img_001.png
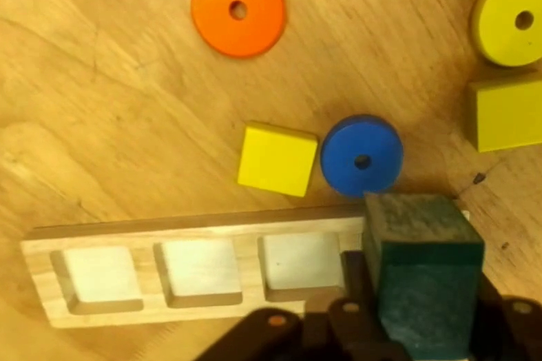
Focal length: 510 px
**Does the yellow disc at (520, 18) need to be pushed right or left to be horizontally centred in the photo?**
left

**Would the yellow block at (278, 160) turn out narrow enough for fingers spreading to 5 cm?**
Yes.

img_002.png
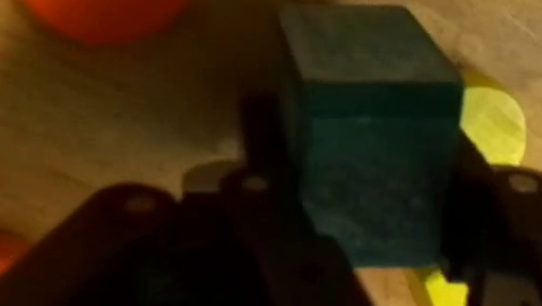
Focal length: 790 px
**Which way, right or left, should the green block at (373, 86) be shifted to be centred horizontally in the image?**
left

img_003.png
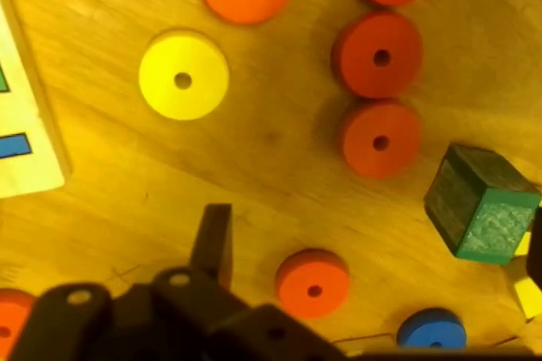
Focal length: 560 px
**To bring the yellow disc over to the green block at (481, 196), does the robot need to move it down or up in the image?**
down

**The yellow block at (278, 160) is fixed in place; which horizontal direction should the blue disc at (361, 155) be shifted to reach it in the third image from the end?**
left

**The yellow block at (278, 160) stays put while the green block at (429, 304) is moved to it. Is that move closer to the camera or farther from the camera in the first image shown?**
farther

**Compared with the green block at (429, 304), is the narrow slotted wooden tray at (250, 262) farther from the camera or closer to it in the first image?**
farther

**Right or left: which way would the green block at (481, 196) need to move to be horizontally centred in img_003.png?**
left

